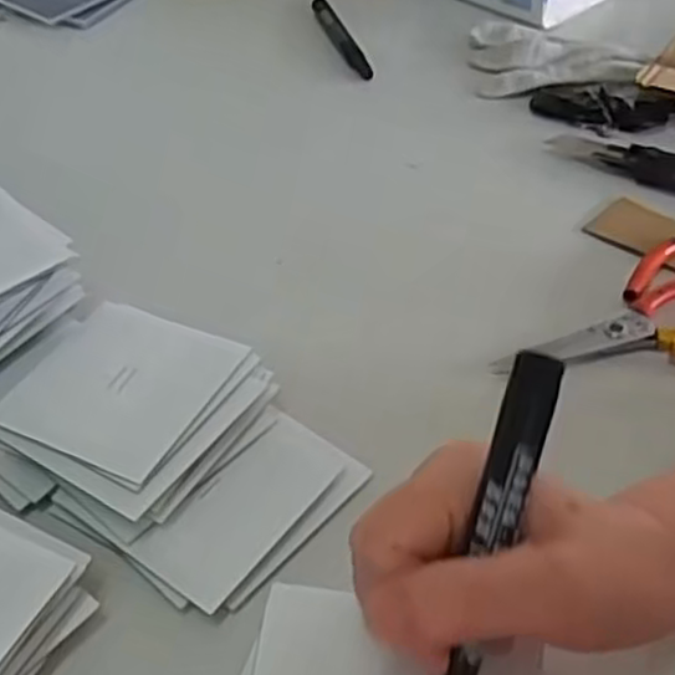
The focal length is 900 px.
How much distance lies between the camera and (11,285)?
439mm

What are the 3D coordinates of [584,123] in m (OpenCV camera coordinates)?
(0.168, -0.145, 0.614)

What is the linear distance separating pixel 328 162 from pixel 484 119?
0.121 m

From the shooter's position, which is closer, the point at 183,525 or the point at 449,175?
the point at 183,525

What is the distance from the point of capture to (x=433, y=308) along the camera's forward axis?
0.495 metres

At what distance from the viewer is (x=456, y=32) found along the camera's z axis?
737 mm

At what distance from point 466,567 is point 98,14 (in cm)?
65.8

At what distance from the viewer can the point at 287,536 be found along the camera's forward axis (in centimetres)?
38.3

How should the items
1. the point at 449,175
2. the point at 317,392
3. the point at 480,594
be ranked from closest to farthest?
the point at 480,594 → the point at 317,392 → the point at 449,175

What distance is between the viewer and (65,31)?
746 millimetres

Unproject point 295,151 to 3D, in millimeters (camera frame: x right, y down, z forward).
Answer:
(-29, -127, 607)

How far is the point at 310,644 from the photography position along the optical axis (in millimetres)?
308

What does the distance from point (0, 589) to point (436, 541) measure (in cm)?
17.3

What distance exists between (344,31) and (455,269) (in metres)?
0.283

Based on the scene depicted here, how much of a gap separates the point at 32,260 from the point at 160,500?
15.6 centimetres

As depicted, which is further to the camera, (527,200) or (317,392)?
(527,200)

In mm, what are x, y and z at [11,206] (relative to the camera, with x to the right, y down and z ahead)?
(-178, -72, 482)

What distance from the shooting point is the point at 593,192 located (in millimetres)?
563

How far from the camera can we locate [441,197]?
582 millimetres

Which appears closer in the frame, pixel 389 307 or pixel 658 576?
pixel 658 576

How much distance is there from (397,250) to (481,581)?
0.999 feet

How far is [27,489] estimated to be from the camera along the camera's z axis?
399 millimetres

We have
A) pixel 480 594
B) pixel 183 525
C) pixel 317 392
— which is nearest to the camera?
pixel 480 594
